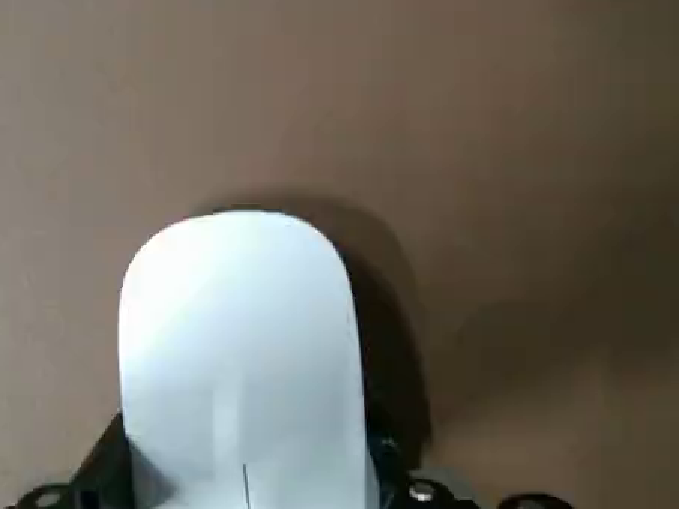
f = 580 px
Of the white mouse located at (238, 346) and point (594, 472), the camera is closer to the white mouse located at (238, 346).
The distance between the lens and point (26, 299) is 14.9 centimeters.
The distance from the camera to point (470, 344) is 16.1 centimeters.
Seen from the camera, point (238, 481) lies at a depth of 14.1 centimeters.
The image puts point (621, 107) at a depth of 15.2 centimeters.
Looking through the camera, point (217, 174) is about 14.7 centimeters away.
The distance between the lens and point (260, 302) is 13.8 centimeters.
